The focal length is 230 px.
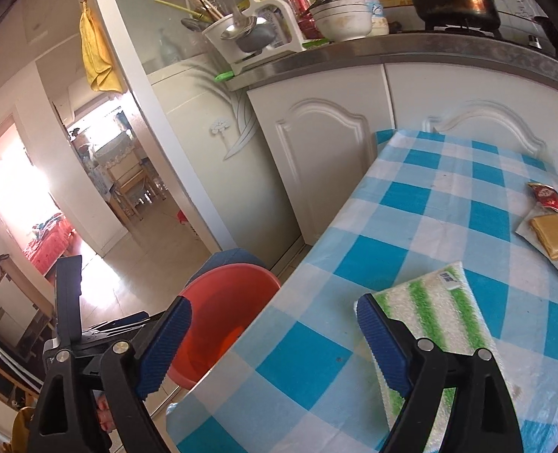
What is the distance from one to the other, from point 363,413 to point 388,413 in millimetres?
23

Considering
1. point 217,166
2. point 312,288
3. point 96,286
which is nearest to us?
point 312,288

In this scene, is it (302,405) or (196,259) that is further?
(196,259)

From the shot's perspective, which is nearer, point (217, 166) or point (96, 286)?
point (217, 166)

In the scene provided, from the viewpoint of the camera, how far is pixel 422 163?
0.979ft

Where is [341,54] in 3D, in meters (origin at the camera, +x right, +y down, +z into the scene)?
(0.123, -0.339, 0.352)

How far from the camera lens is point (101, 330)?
6.47 inches

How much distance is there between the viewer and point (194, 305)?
0.388m

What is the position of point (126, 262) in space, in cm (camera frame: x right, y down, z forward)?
(-130.1, 29.8, 166.9)

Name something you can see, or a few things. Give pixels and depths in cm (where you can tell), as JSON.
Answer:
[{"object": "clear wrapper", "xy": [530, 232]}, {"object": "green-striped sponge cloth", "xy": [433, 318], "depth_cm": 12.4}, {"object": "counter", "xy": [388, 49], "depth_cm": 29.0}, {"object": "red sauce packet", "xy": [549, 197]}, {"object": "bin", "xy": [221, 299], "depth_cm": 42.2}, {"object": "checked tablecloth", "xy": [444, 212], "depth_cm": 21.6}]

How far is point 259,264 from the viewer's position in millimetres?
525

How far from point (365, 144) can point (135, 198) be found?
2597mm

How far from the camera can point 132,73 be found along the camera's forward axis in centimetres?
40.1

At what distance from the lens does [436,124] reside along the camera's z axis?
348 millimetres

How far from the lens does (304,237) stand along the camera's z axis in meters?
0.940

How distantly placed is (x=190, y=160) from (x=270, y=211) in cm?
37.8

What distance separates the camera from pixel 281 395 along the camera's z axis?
140 millimetres

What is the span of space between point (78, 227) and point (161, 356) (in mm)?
2663
